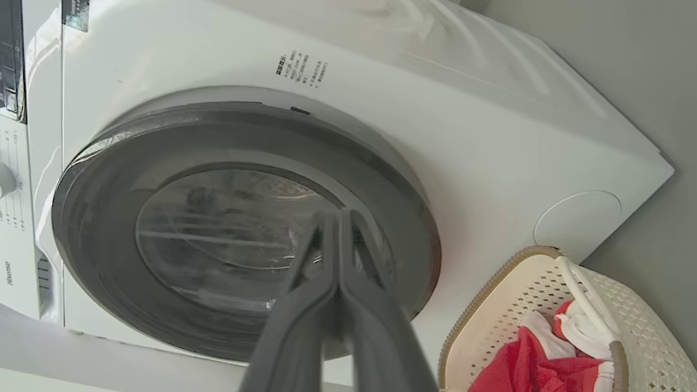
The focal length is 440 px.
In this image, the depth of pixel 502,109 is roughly 17.6in.
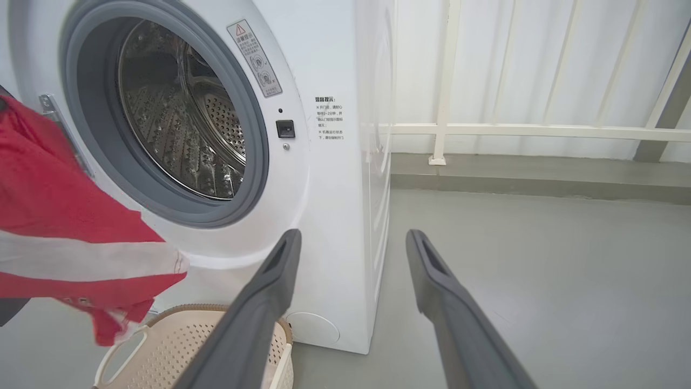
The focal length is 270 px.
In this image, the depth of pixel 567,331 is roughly 20.6in.
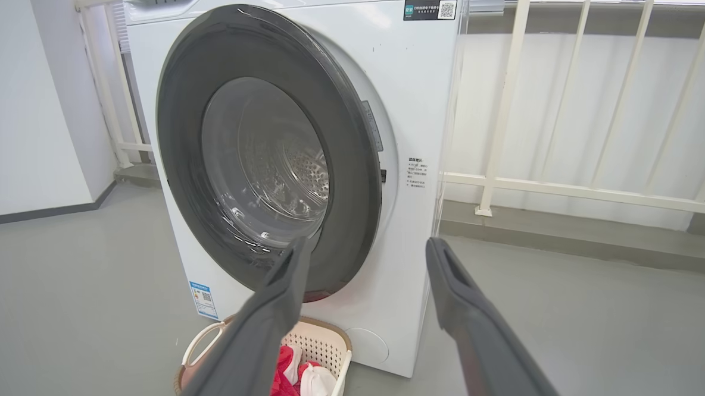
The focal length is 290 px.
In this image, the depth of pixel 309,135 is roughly 19.9in.
